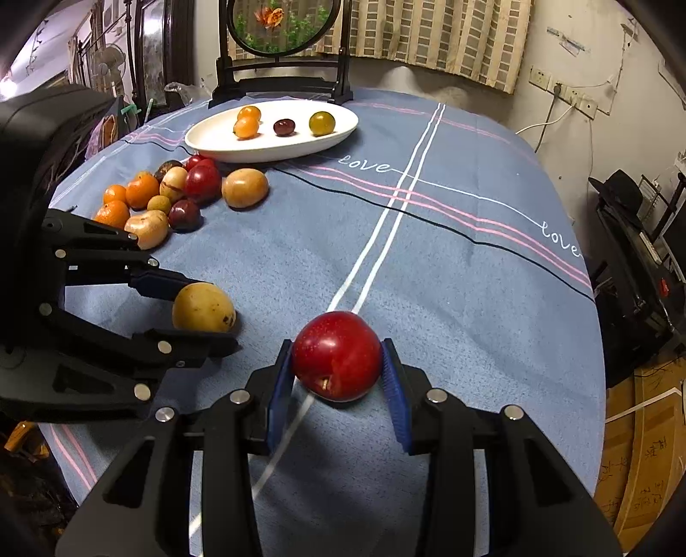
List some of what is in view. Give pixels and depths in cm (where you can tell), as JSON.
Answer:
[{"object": "large tan fruit", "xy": [245, 187], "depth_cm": 21.8}, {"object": "red fruit", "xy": [337, 357], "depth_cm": 9.5}, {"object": "white oval plate", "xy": [274, 148], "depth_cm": 24.7}, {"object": "black stand", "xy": [280, 56]}]

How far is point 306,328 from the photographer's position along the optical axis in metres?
0.110

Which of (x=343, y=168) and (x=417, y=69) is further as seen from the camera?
(x=417, y=69)

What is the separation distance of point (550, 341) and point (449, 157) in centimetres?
27.1

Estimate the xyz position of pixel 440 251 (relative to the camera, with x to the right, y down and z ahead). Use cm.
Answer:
(8.0, -2.2, 19.9)

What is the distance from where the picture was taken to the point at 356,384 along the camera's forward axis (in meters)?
0.096

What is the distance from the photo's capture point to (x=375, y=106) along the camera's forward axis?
46.3cm

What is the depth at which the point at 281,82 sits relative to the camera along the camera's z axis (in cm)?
50.2

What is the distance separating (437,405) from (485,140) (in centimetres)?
47.7

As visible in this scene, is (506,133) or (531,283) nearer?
(531,283)

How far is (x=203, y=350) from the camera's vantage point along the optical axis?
0.116 meters

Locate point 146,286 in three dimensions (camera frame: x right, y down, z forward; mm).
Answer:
(-112, 4, 124)

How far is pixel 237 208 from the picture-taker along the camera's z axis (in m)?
0.232

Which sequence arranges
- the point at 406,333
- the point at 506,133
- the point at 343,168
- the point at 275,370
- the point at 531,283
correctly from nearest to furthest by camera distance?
the point at 275,370 < the point at 406,333 < the point at 531,283 < the point at 343,168 < the point at 506,133

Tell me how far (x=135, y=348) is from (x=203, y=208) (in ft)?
0.624

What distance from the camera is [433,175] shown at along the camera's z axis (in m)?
0.273

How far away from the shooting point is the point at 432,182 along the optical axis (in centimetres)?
26.3

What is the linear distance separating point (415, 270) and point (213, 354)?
0.145 m
